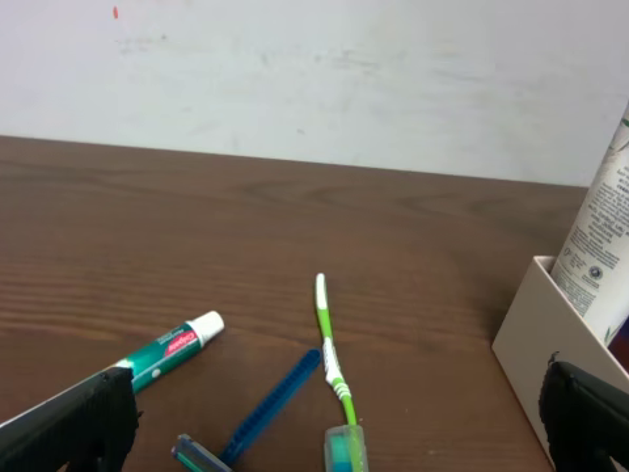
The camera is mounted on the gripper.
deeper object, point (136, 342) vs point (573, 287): point (136, 342)
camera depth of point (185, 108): 57.3 cm
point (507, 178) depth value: 64.2 cm
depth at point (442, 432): 27.6 cm
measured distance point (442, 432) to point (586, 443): 22.7 cm
